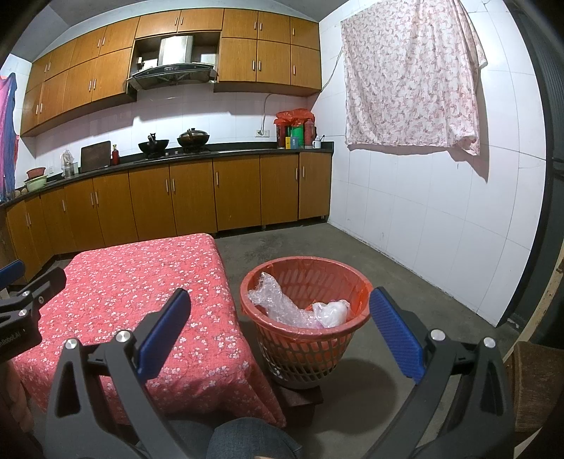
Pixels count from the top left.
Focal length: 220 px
(1) Which is nearer to the camera, would you say: pixel x=351, y=204 or pixel x=230, y=388?
Solution: pixel x=230, y=388
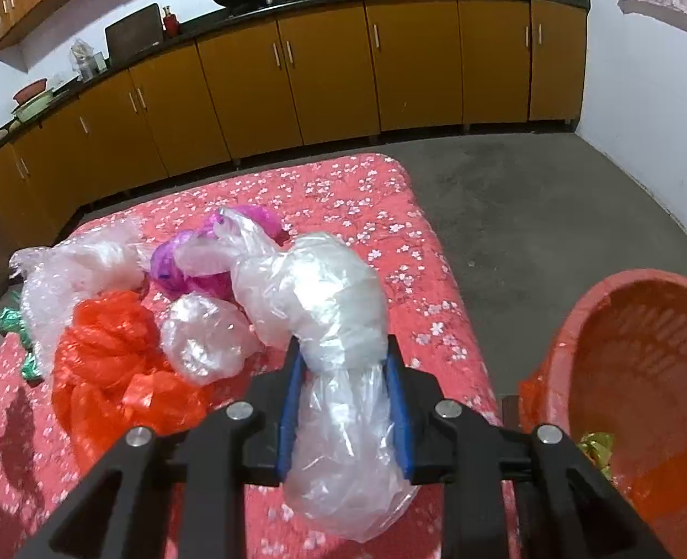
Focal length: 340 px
(2) Which is nearer to the camera, would you say: pixel x=405, y=537 or pixel x=480, y=71?
Solution: pixel x=405, y=537
